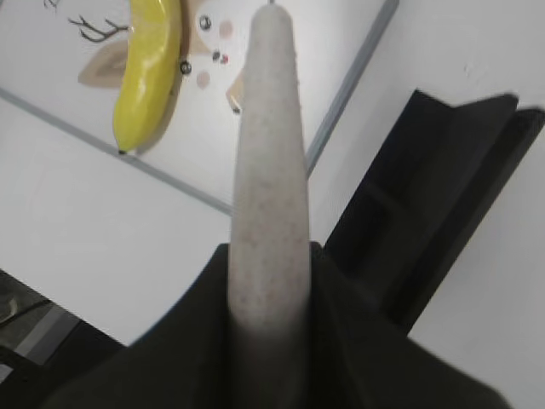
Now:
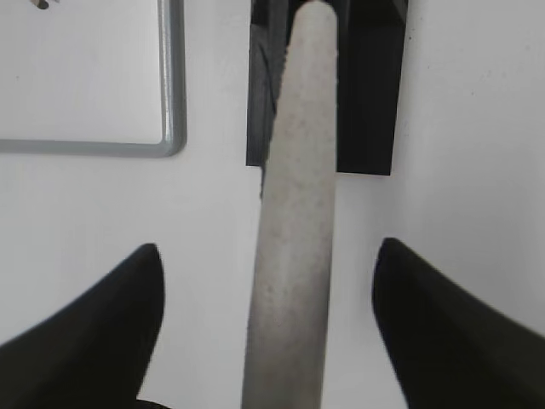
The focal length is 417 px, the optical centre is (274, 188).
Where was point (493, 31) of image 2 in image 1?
[504, 259]
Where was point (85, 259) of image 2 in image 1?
[180, 268]
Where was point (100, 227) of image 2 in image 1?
[200, 254]
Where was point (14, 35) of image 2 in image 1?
[207, 116]
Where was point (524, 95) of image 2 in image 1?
[505, 304]
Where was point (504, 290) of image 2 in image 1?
out of view
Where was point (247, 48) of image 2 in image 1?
[351, 194]
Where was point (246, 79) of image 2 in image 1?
[341, 211]
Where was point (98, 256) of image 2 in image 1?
[190, 271]
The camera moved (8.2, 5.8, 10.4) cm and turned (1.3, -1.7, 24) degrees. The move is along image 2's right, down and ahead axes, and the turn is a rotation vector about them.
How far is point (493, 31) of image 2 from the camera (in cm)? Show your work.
Match in image 1: (504, 259)
Lens distortion: small
With the camera's turn undone = (504, 259) rotated by (-1.3, 1.7, -24) degrees = (532, 165)
Shift in y = 165 − 31 = 134 px
Pixels from centre = 165 − 188 = -23 px
Depth = (focal length × move down − pixels from centre × move ahead) ÷ shift = (417 × 5.8 − (-23) × 10.4) ÷ 134 = (2418.6 − (-239.2)) ÷ 134 = 2657.8 ÷ 134 = 19.8 cm
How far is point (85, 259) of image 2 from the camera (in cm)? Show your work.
Match in image 1: (180, 268)
Lens distortion: small
With the camera's turn undone = (180, 268) rotated by (-1.3, 1.7, -24) degrees = (235, 306)
Shift in x = 235 − 85 = 150 px
Pixels from centre = 235 − 274 = -39 px
Depth = (focal length × move right − pixels from centre × move ahead) ÷ shift = (417 × 8.2 − (-39) × 10.4) ÷ 150 = (3419.4 − (-405.6)) ÷ 150 = 3825 ÷ 150 = 25.5 cm
